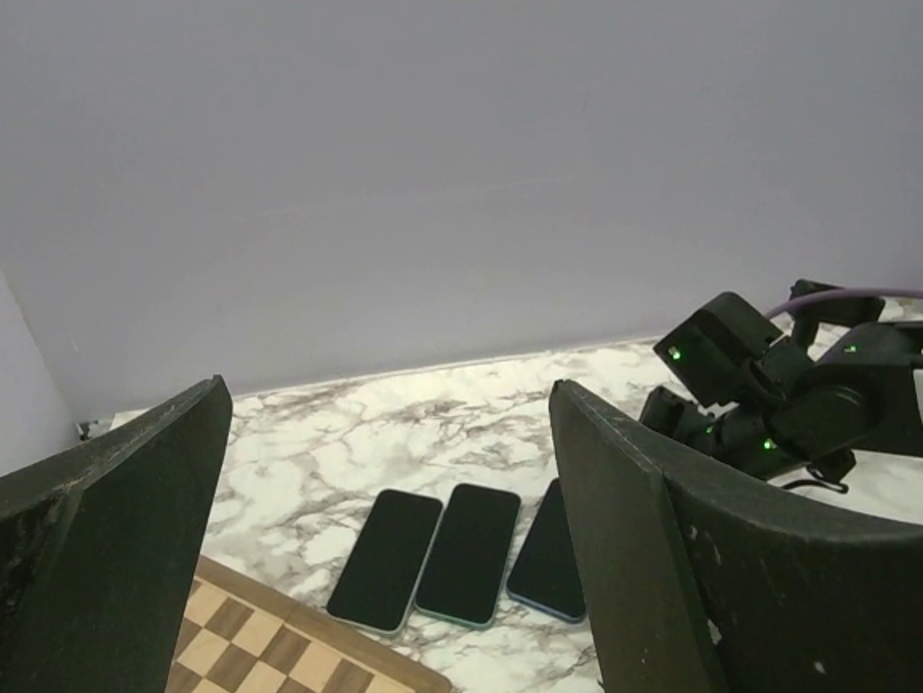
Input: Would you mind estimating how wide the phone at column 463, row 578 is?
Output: Roughly 6.9 centimeters.
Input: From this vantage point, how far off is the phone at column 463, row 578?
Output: Roughly 55.6 centimeters.
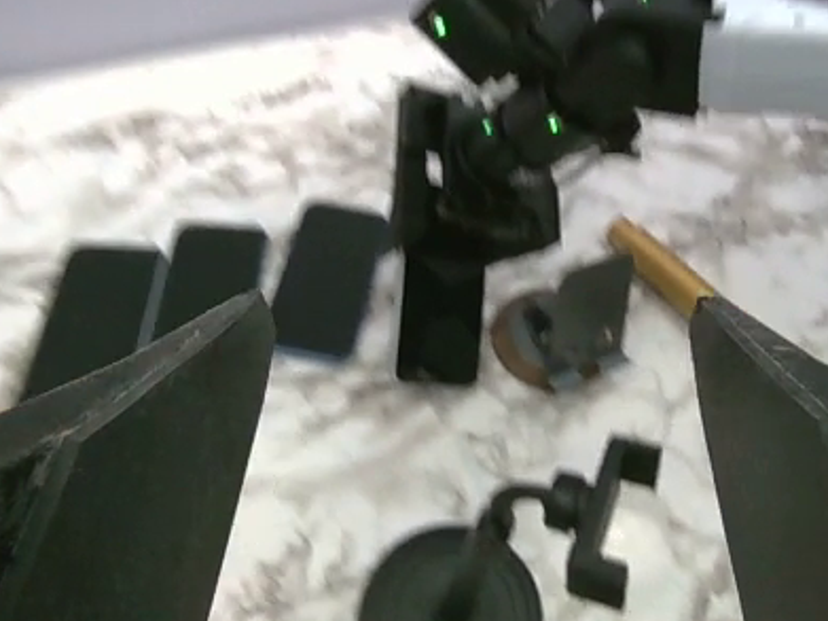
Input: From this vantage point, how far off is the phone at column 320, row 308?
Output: Roughly 62.5 centimeters.
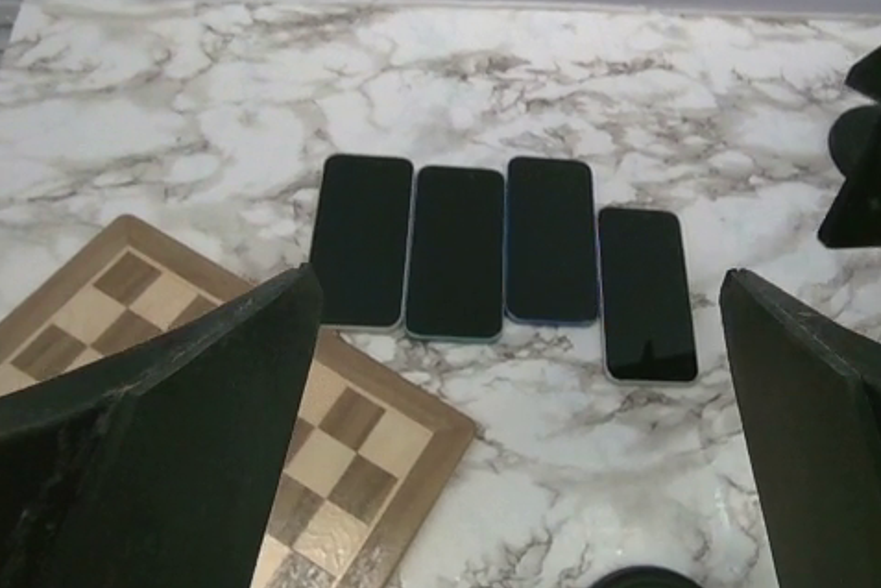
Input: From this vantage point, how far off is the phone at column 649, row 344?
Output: Roughly 53.2 centimeters.
